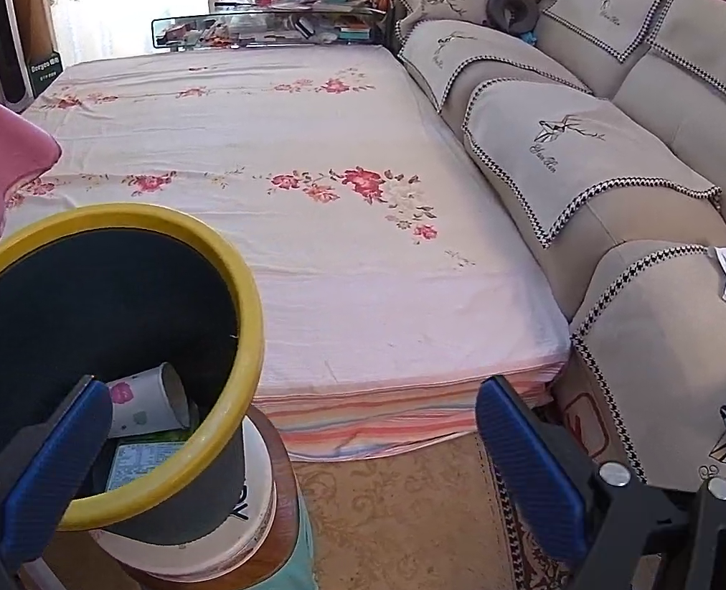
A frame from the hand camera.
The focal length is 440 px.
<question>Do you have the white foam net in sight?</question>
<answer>No.</answer>
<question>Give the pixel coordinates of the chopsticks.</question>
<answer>I can't find the chopsticks in this picture.</answer>
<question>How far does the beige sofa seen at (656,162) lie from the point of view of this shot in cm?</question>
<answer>86 cm.</answer>
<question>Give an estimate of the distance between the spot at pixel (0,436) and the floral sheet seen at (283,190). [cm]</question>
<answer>94 cm.</answer>
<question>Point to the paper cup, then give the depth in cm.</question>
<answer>(146,397), 33 cm</answer>
